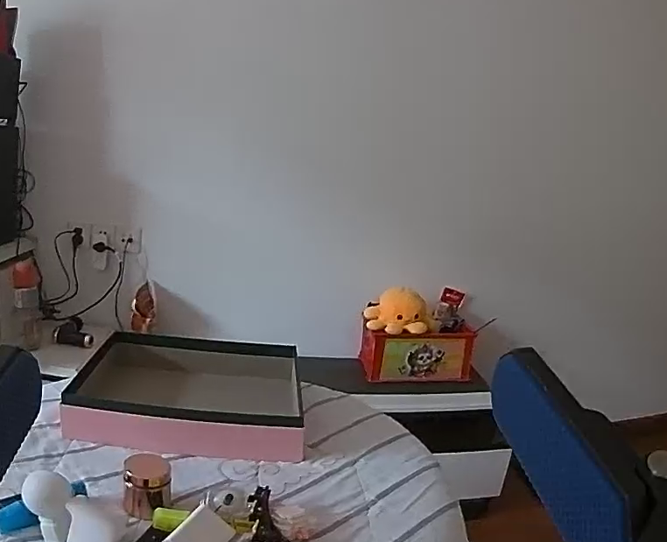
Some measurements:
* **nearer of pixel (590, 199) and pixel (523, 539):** Pixel (523, 539)
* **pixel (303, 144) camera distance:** 1.64 metres
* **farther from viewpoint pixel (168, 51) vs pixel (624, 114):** Pixel (624, 114)
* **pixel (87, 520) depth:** 0.37 metres
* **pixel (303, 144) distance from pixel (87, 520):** 1.41 metres
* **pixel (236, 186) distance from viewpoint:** 1.64 metres
